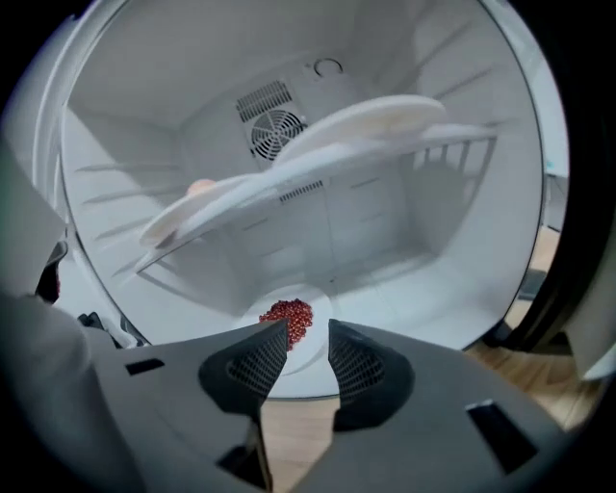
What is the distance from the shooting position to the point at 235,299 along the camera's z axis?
0.240 metres

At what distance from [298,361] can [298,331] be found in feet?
0.134

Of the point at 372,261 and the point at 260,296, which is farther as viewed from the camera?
the point at 260,296

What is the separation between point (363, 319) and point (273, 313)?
13.7 cm

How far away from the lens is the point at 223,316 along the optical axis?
0.202 m

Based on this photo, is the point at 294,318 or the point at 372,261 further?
the point at 372,261

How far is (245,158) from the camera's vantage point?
20.3 centimetres

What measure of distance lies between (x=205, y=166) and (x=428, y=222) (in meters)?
0.383

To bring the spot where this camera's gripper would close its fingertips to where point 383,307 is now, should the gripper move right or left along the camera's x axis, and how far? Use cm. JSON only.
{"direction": "right", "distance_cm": 10.0}

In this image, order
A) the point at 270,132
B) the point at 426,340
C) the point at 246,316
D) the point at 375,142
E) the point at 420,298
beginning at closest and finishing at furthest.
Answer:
1. the point at 375,142
2. the point at 426,340
3. the point at 420,298
4. the point at 270,132
5. the point at 246,316

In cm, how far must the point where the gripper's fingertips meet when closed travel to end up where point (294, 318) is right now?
10.4

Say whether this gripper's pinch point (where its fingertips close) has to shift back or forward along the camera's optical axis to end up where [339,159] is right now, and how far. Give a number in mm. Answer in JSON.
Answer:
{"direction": "back", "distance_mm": 42}

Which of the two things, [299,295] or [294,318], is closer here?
[294,318]

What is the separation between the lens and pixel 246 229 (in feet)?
0.824

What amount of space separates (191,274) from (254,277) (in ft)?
0.430

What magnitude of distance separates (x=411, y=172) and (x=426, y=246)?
0.392 ft

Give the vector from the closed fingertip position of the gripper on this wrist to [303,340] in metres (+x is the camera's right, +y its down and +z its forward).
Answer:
(0.001, 0.060, 0.058)

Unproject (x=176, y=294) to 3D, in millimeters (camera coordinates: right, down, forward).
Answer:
(-162, 55, 139)

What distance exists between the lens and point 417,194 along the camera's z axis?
19.0cm

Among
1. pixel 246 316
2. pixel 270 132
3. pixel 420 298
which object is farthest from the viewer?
pixel 246 316

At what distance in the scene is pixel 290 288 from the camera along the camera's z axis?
0.874 feet

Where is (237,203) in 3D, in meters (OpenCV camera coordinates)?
(-0.039, -0.025, 0.073)

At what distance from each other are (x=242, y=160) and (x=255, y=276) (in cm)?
21.8

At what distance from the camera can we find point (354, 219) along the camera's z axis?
0.240 m

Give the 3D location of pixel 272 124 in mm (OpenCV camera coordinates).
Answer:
(-55, -194, 181)

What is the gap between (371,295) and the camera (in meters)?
0.187

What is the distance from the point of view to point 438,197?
148mm
